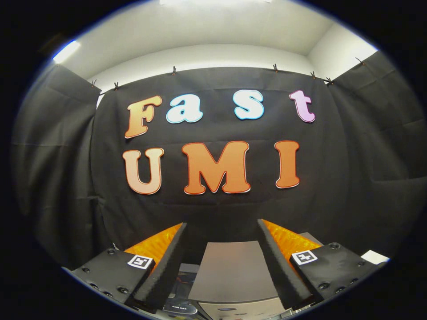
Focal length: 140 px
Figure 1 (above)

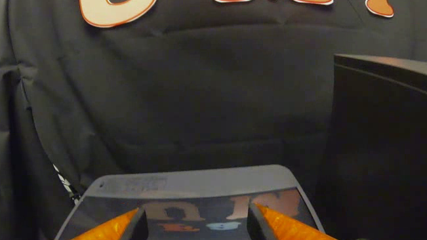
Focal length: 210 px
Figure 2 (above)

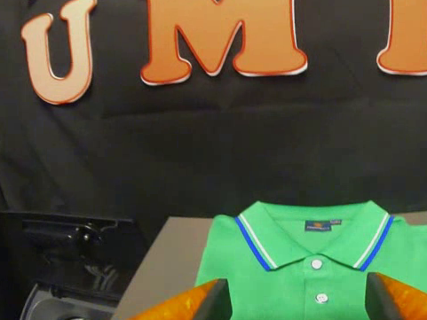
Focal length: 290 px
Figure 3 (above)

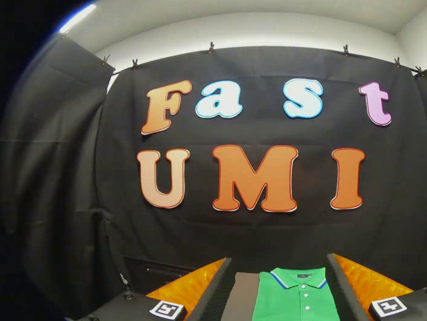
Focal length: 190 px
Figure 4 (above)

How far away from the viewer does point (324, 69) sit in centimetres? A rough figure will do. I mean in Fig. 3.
57 cm.
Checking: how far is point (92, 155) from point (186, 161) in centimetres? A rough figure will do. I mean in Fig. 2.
Around 38 cm, point to point.
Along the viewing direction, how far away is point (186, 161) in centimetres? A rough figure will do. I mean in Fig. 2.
That's 71 cm.
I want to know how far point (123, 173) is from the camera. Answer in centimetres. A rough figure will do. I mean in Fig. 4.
The depth is 102 cm.
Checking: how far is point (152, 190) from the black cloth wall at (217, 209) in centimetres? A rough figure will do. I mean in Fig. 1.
Just about 41 cm.
